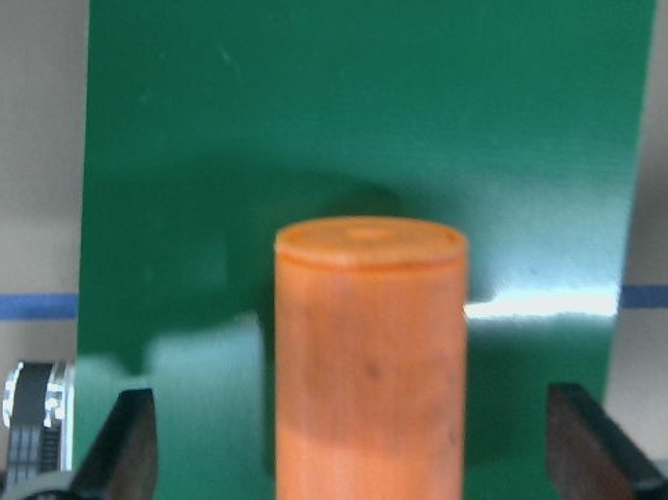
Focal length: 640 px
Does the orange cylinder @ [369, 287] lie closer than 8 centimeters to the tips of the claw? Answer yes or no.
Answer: yes
